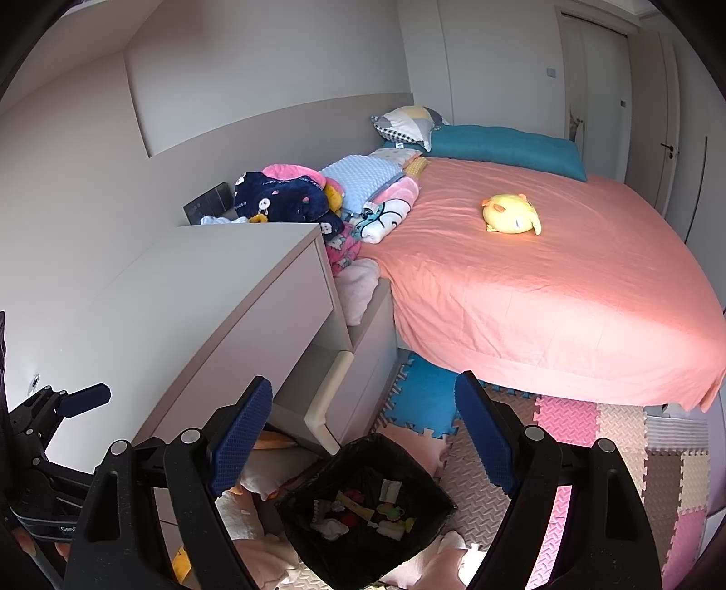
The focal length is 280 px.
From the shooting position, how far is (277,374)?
15.81 inches

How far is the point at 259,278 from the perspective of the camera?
1.119ft

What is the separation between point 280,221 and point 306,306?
1.001 ft

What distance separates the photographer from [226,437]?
7.4 centimetres

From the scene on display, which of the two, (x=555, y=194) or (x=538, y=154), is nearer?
(x=555, y=194)

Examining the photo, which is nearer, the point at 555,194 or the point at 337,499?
the point at 337,499

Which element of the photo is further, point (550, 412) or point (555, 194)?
point (555, 194)

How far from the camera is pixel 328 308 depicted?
0.519 meters

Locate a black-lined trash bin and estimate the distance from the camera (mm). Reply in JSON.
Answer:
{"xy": [426, 536], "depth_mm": 448}

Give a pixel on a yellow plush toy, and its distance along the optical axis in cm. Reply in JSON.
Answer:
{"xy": [510, 213], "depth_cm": 78.4}

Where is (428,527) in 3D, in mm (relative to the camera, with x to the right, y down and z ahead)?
(154, 522, 489)

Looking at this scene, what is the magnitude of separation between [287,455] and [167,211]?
0.783 meters

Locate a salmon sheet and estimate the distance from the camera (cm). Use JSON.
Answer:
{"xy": [544, 295], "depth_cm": 63.4}

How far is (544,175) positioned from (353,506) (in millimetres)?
1844

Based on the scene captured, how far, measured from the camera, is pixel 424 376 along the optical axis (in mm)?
1030

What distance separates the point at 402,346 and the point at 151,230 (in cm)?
90.2

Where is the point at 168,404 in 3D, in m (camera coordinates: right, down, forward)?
(-0.203, 0.103, 0.226)

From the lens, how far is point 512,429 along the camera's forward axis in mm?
77

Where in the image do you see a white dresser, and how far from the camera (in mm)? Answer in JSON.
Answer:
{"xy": [203, 291], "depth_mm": 345}

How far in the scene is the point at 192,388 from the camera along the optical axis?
0.256m

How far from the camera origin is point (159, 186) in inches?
21.14
